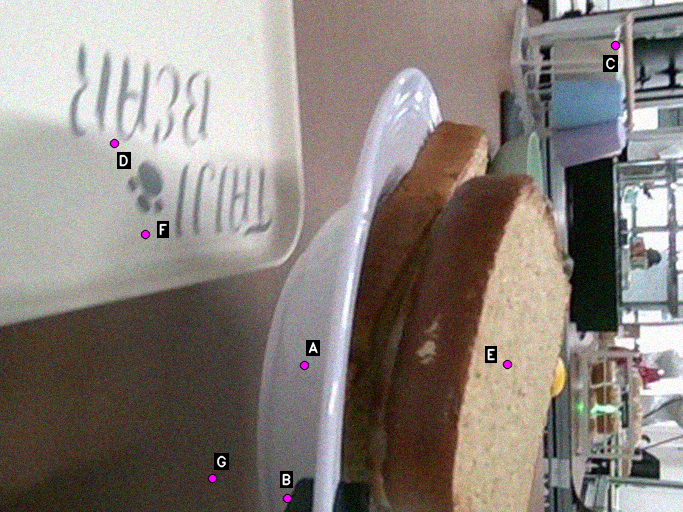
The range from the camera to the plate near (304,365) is 16.9 cm.
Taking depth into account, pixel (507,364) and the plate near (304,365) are 5.1 cm apart.
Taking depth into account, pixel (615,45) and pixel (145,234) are 101.0 cm apart.
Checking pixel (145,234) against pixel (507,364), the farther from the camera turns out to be pixel (145,234).
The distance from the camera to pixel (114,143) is 24.8 cm.
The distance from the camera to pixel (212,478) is 29.4 cm.
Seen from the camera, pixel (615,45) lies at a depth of 107.7 cm.
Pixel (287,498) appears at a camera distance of 17.1 cm.
